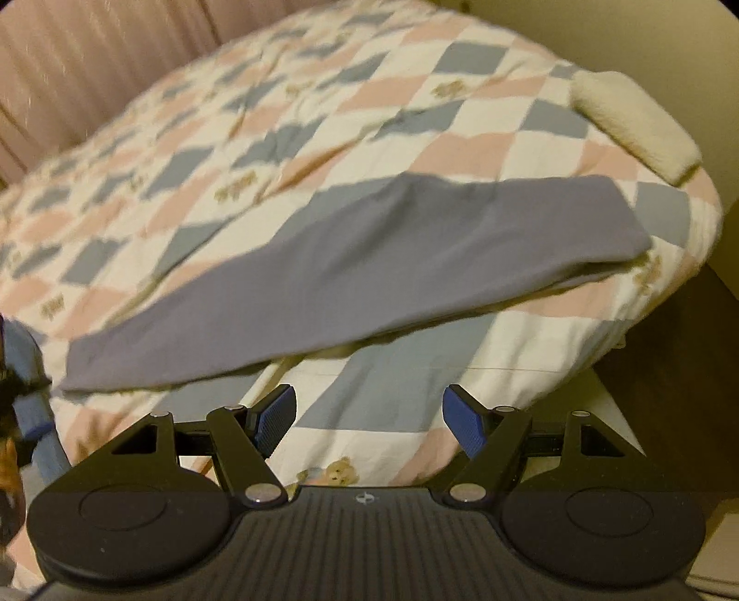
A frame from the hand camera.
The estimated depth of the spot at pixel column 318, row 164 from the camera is 541 mm.
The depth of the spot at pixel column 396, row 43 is 650 mm.
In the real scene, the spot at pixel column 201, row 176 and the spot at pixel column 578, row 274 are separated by 650 mm, point to point.
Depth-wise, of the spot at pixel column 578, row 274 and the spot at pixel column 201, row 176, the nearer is the spot at pixel column 578, row 274.
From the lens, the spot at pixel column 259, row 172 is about 547 mm away.
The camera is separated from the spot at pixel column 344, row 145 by 547 mm.
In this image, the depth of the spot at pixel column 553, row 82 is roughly 563 mm.
